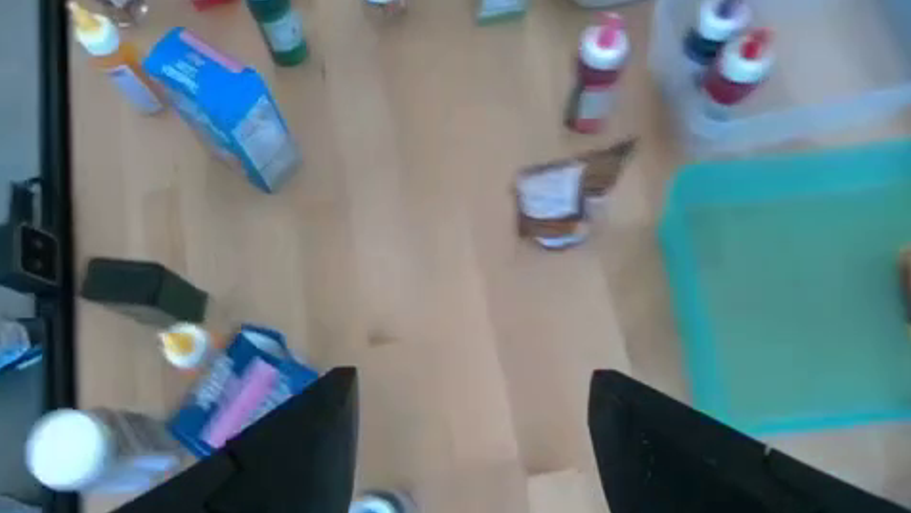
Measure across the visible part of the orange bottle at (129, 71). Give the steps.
Actual span ≈ 10.7 cm
Opposite edges: (69, 2), (162, 110)
Apparent span = √((162 - 69)² + (110 - 2)²) = 143 px
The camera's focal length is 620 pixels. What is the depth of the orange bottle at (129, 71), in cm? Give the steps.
Depth = focal length · actual span / apparent span = 620 · 10.7 / 143 = 46.4 cm
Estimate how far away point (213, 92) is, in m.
0.406
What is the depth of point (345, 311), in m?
0.489
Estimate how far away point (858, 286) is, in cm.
46.1
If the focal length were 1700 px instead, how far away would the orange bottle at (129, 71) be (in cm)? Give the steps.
Depth = focal length · actual span / apparent span = 1700 · 10.7 / 143 = 127.2 cm
